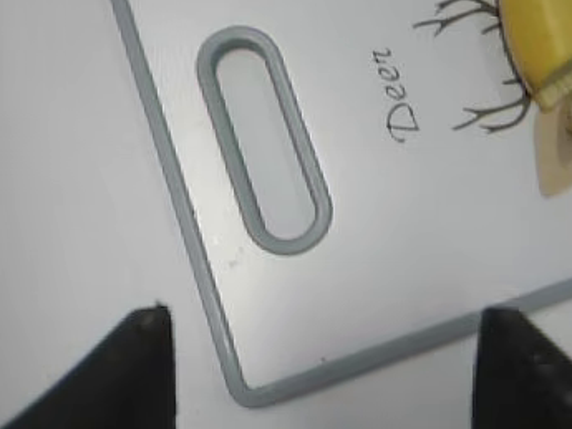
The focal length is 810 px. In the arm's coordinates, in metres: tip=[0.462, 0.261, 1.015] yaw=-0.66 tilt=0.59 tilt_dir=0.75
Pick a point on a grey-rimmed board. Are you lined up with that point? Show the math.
Grey-rimmed board: at (183, 128)
Spot straight below the gripper: (258, 353)
Gap right in the picture ≈ -0.036 m
Gap up in the picture ≈ 0.097 m
Picture right, in the arm's axes = (cos(yaw), sin(yaw)) = (cos(-0.66), sin(-0.66)) = (0.790, -0.613)
Picture up, in the arm's axes = (-sin(yaw), cos(yaw)) = (0.613, 0.790)
Move = gap right × picture right + gap up × picture up = -0.036 × (0.790, -0.613) + 0.097 × (0.613, 0.790) = (0.031, 0.099) m
Goal = tip + move = (0.462, 0.261) + (0.031, 0.099) = (0.493, 0.360) m
Length of the move = √(0.031² + 0.099²) = 0.104 m
Lined up (within 0.02 m)? 0.104 ≥ 0.02, so no
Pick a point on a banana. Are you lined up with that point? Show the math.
Banana: at (547, 20)
Spot straight below the gripper: (258, 353)
Gap right in the picture ≈ 0.117 m
Gap up in the picture ≈ 0.139 m
Picture right, in the arm's axes = (cos(yaw), sin(yaw)) = (cos(-0.66), sin(-0.66)) = (0.790, -0.613)
Picture up, in the arm's axes = (-sin(yaw), cos(yaw)) = (0.613, 0.790)
Move = gap right × picture right + gap up × picture up = 0.117 × (0.790, -0.613) + 0.139 × (0.613, 0.790) = (0.178, 0.038) m
Goal = tip + move = (0.462, 0.261) + (0.178, 0.038) = (0.640, 0.299) m
Length of the move = √(0.178² + 0.038²) = 0.182 m
Lined up (within 0.02 m)? 0.182 ≥ 0.02, so no
